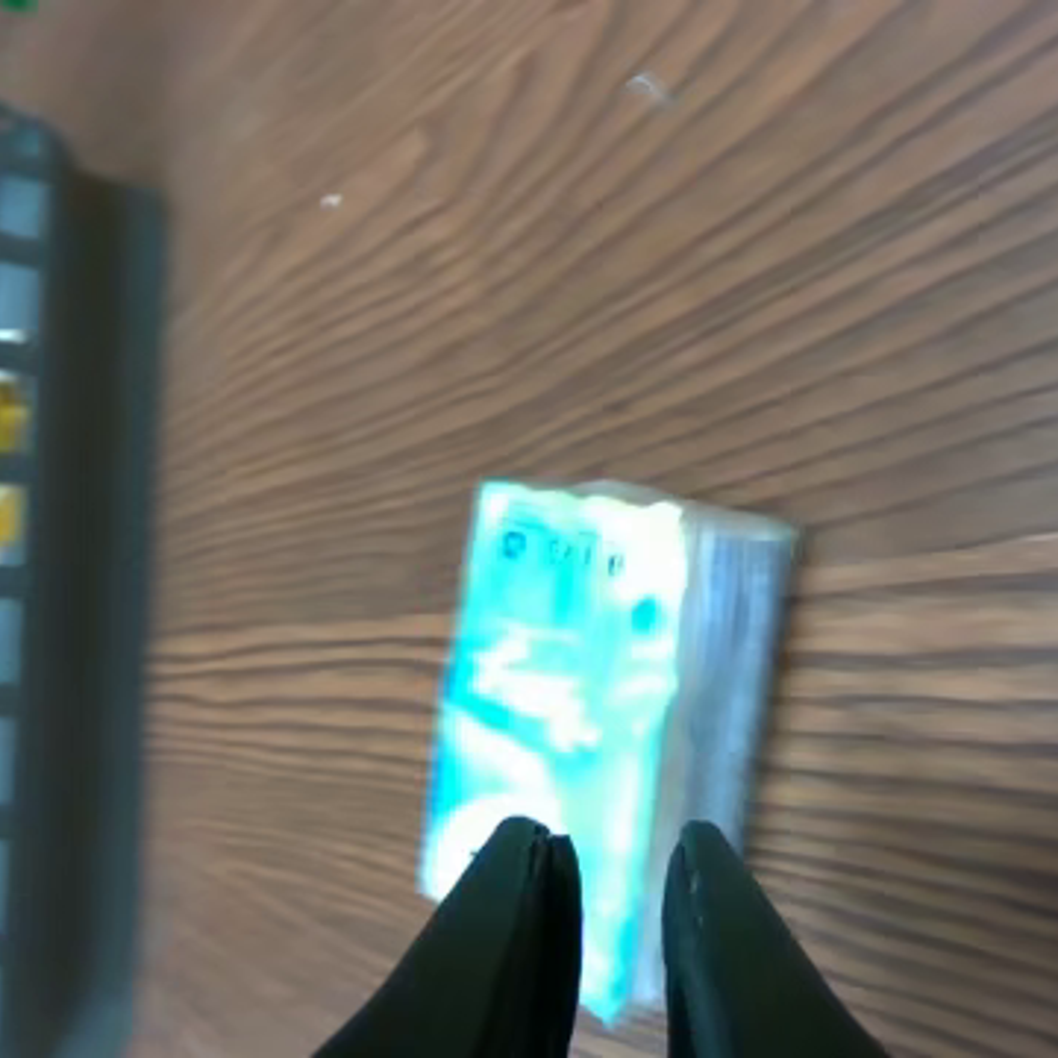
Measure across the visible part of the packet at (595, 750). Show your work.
Real size ~ 5.3 cm
Edges: (437, 723), (752, 778)
Size in the image = sqrt((752 - 437)**2 + (778 - 723)**2) = 320 px
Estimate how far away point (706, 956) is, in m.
0.07
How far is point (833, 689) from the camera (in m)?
0.14
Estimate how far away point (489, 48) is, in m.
0.22
